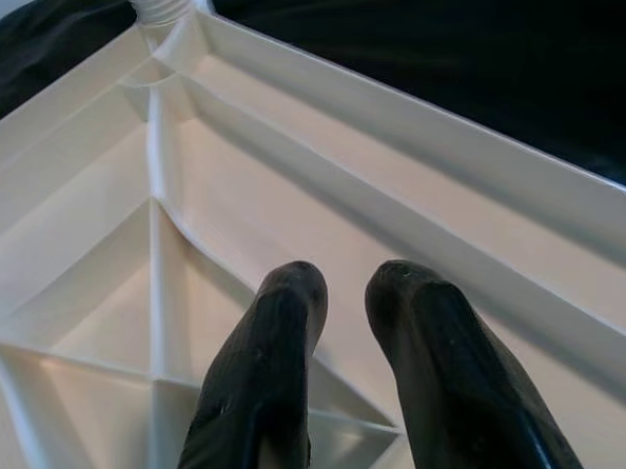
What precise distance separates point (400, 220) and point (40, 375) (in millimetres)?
138

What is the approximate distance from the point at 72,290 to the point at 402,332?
5.41 inches

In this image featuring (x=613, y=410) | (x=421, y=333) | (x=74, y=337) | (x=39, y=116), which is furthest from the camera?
(x=39, y=116)

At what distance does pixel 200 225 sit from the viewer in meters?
0.18

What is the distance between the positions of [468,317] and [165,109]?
0.20 m

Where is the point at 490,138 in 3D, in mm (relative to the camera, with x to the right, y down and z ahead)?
(62, -33, 148)

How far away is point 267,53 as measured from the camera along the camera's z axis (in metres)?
0.21

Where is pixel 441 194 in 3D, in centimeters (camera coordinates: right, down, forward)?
(4.9, -1.5, 16.2)

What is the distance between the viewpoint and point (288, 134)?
0.18 m

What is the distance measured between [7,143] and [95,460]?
0.531 feet

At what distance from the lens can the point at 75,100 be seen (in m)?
0.22

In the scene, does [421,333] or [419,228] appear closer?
[421,333]

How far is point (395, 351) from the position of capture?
8.7 centimetres

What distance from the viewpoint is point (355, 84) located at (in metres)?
0.18

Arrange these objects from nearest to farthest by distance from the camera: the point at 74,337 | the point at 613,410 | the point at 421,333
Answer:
the point at 421,333
the point at 613,410
the point at 74,337

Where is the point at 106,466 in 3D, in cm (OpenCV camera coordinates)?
(-6.4, 7.2, 13.0)

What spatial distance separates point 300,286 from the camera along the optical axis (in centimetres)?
8.1

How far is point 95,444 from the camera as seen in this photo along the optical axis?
0.13 m

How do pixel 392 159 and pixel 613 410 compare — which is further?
pixel 392 159

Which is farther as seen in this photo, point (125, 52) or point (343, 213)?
point (125, 52)

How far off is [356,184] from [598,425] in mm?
105

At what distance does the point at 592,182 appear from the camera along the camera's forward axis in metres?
0.13

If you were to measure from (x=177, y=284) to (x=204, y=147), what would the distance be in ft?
0.28
